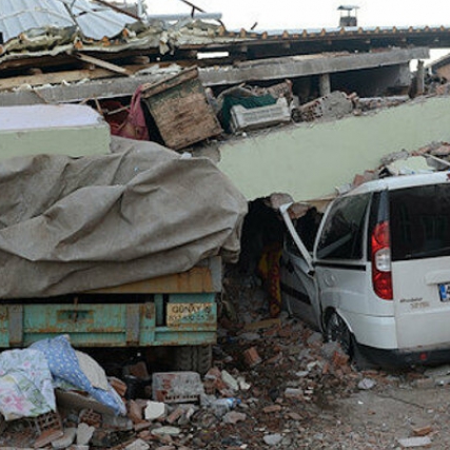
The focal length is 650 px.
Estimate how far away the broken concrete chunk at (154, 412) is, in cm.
496.1
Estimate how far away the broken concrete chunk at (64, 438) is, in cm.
445.1
